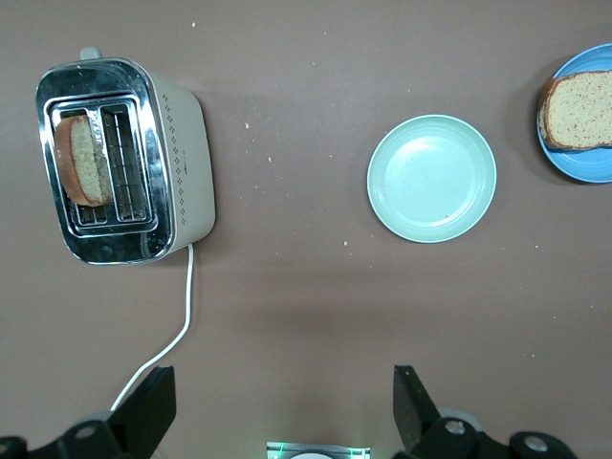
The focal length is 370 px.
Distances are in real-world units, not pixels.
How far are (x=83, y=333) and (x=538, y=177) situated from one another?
84.1 centimetres

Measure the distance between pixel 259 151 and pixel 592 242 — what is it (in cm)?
56.1

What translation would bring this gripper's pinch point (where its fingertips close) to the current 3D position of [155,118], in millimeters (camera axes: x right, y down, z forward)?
(-171, -199, 271)

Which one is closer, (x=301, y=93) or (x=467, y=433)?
(x=467, y=433)

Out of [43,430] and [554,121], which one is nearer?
[554,121]

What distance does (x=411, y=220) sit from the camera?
60.0 centimetres

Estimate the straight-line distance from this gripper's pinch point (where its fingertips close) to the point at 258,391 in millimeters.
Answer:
572

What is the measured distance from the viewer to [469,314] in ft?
2.063

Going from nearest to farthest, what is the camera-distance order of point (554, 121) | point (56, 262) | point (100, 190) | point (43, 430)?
1. point (100, 190)
2. point (554, 121)
3. point (56, 262)
4. point (43, 430)

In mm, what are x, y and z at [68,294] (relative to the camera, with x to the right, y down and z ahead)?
(-444, 112, 677)

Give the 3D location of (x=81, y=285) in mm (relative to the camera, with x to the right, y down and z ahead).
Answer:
(-416, 95, 672)

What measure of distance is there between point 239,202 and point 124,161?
0.198 meters

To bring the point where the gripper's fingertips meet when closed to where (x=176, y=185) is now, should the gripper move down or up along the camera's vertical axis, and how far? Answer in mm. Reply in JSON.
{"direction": "up", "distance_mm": 124}

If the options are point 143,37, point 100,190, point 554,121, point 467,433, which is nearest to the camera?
point 467,433

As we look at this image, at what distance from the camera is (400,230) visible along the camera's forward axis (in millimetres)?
597

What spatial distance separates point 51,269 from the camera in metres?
0.671

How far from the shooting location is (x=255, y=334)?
0.663 meters

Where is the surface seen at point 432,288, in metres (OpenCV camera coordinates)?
(0.209, 0.093, 0.626)

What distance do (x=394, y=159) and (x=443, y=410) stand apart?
0.456m

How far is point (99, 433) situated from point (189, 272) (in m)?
0.563

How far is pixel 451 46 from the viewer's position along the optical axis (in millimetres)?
562

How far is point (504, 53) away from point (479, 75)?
0.154 feet

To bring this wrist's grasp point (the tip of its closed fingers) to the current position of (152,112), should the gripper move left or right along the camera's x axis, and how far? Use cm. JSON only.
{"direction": "left", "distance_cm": 17.4}

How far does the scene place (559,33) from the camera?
549 mm

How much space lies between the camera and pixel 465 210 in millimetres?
589

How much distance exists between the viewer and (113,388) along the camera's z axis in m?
0.703

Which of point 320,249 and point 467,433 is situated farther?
point 320,249
